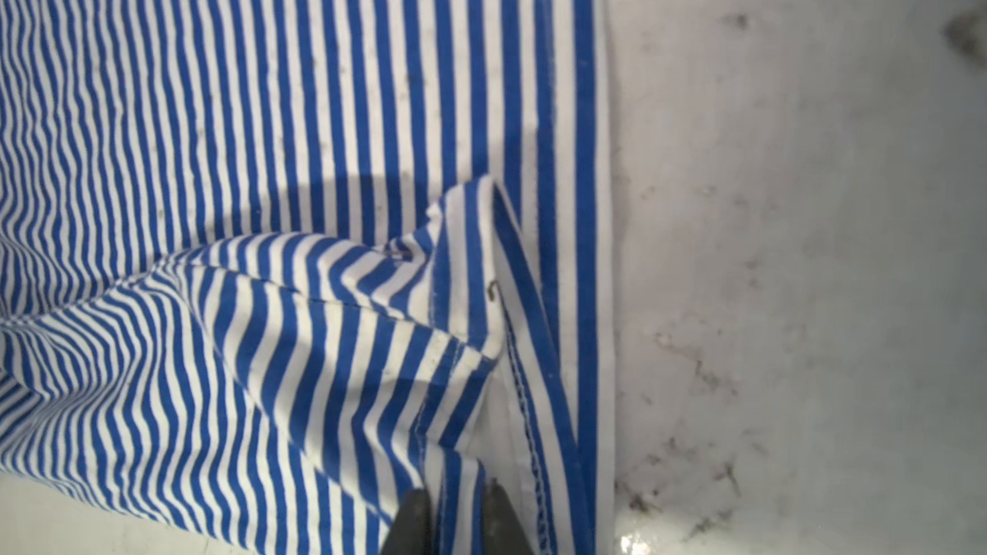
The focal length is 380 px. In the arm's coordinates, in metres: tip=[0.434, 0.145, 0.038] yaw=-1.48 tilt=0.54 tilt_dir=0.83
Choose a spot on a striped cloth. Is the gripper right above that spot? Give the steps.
Striped cloth: pixel (265, 186)
Going straight down, the gripper lands at: (453, 510)
Gap right in the picture ≈ -0.078 m
Gap up in the picture ≈ 0.082 m
Picture right, in the arm's axes = (cos(yaw), sin(yaw)) = (cos(-1.48), sin(-1.48)) = (0.091, -0.996)
Picture up, in the arm's axes = (-sin(yaw), cos(yaw)) = (0.996, 0.091)
Move = gap right * picture right + gap up * picture up = -0.078 * (0.091, -0.996) + 0.082 * (0.996, 0.091) = (0.075, 0.085) m
Target = tip + move = (0.434, 0.145) + (0.075, 0.085) = (0.509, 0.230) m
Distance to move = sqrt(0.075^2 + 0.085^2) = 0.113 m
Lined up (within 0.02 m)? 0.113 >= 0.02, so no
